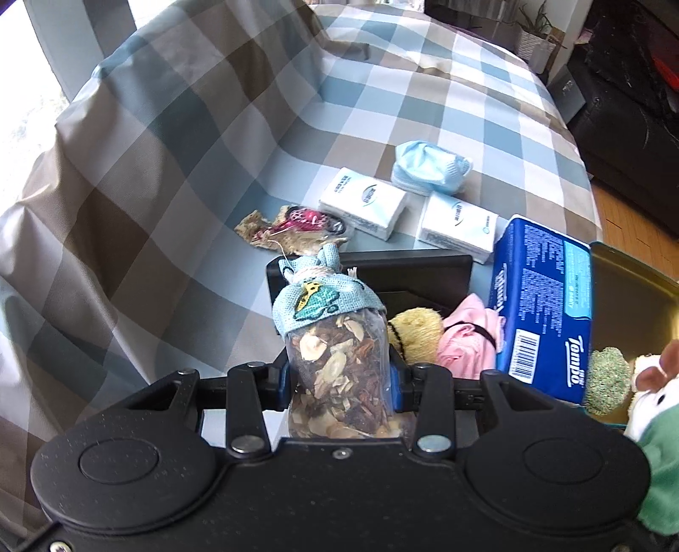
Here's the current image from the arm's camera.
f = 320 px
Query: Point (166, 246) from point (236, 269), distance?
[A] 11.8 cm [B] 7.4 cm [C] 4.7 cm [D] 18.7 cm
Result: B
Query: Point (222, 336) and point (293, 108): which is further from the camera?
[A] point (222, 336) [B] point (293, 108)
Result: B
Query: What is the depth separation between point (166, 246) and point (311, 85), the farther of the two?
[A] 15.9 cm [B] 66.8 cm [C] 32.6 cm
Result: A
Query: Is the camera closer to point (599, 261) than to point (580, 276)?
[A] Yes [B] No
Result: B
